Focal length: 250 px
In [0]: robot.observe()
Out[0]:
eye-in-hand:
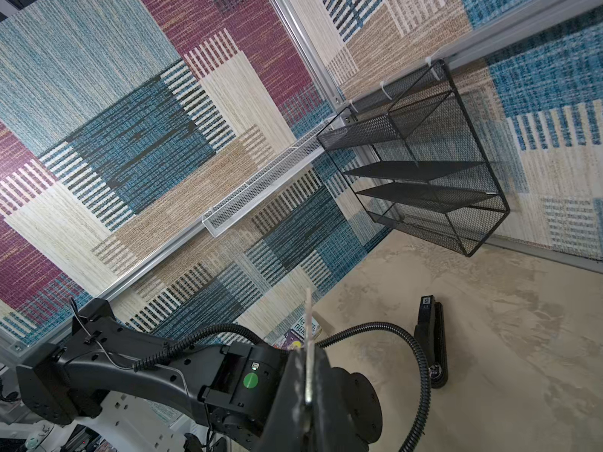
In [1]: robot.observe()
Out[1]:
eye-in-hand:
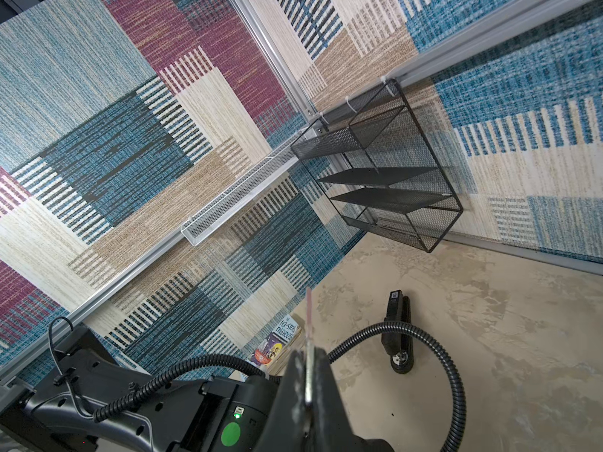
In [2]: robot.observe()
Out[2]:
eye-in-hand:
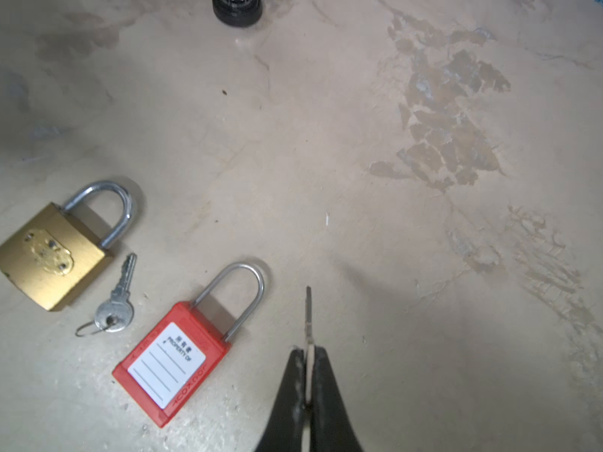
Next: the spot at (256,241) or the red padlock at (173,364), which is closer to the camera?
the red padlock at (173,364)
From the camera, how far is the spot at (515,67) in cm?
24.4 centimetres
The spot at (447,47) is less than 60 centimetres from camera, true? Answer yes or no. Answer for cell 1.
yes
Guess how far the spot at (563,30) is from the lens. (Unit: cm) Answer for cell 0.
29.1 centimetres
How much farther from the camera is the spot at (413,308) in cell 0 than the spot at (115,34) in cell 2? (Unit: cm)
34.6 centimetres
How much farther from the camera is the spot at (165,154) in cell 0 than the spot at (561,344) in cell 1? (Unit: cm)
32.1 centimetres
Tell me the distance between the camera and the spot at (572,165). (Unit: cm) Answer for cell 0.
37.2 centimetres
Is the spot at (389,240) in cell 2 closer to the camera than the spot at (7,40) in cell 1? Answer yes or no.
yes
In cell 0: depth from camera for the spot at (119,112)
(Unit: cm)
62.1 centimetres
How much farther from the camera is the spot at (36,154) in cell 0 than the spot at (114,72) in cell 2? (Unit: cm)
39.5 centimetres
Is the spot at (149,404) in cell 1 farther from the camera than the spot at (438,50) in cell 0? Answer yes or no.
no
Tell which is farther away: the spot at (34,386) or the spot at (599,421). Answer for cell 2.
the spot at (599,421)
